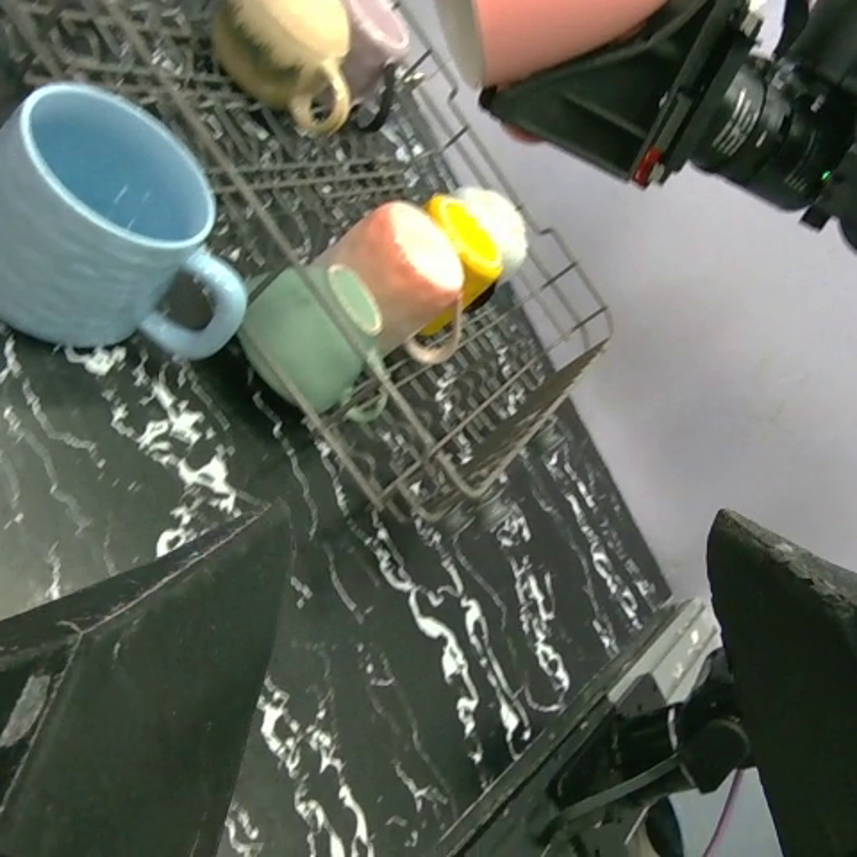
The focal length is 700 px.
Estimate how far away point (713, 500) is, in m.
0.778
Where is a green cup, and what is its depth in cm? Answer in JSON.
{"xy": [290, 325], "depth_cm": 41.1}
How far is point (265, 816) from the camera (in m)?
0.325
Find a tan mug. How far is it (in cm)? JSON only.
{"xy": [281, 49], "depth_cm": 53.8}
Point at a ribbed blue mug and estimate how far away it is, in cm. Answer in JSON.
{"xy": [31, 249], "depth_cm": 30.9}
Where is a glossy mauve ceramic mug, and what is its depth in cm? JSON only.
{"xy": [500, 40], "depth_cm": 30.3}
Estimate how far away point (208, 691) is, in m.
0.109
